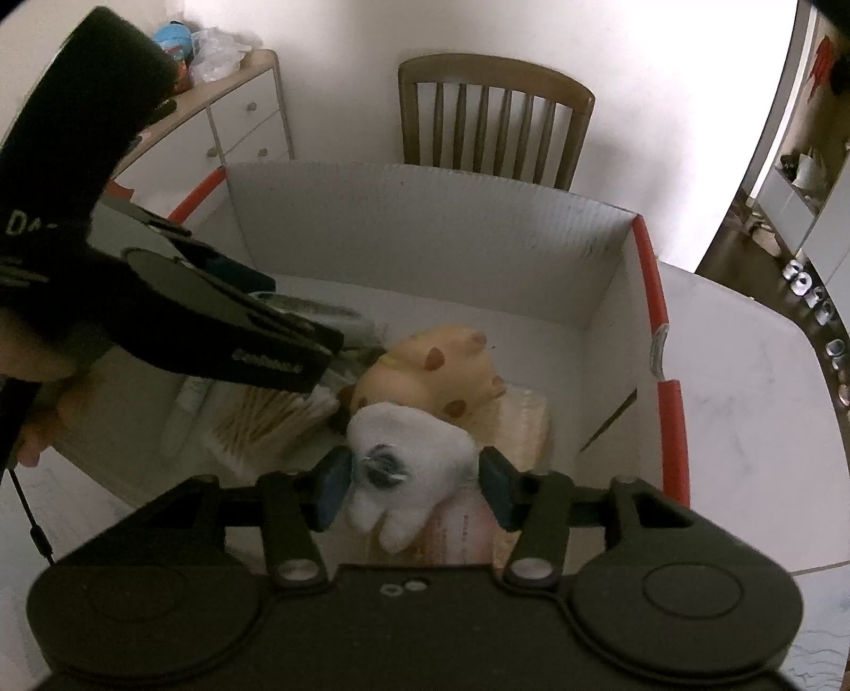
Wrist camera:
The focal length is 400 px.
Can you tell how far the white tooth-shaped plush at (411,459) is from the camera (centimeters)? Roughly 13.1 centimeters.
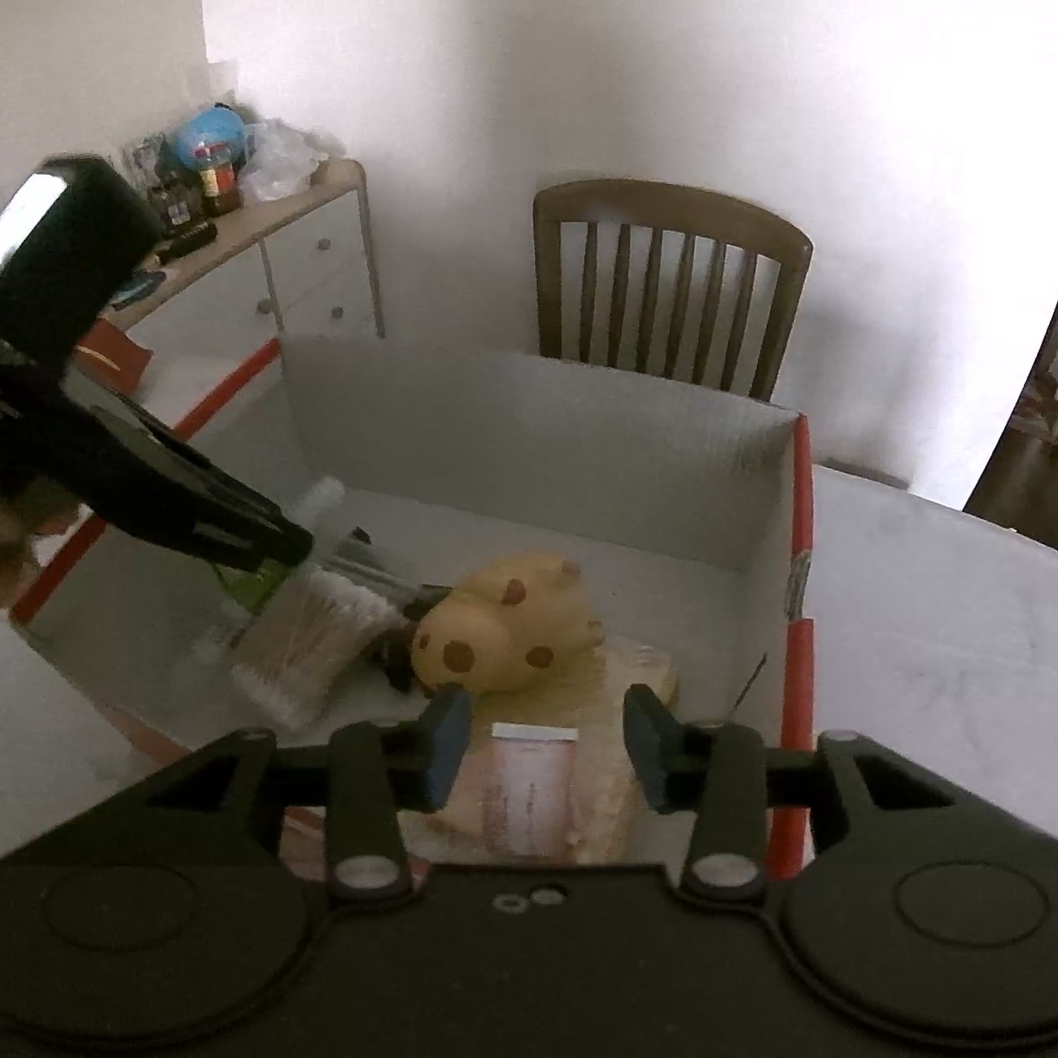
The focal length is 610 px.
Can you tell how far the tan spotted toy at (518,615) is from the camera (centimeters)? Roughly 22.2 centimeters.
